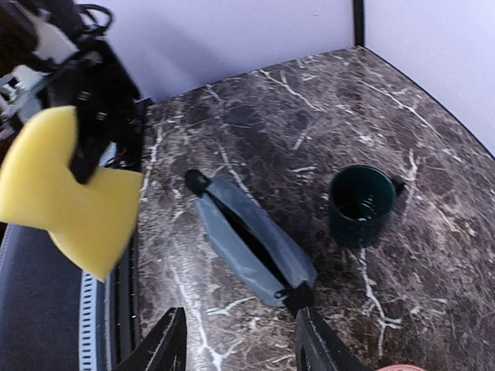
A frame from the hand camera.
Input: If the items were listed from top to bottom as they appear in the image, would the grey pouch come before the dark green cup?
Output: No
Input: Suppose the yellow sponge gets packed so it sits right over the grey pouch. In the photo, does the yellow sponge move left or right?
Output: Right
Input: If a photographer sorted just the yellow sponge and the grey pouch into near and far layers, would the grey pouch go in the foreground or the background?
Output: The background
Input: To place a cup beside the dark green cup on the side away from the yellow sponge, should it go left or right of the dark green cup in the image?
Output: Right
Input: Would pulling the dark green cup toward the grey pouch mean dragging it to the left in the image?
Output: Yes
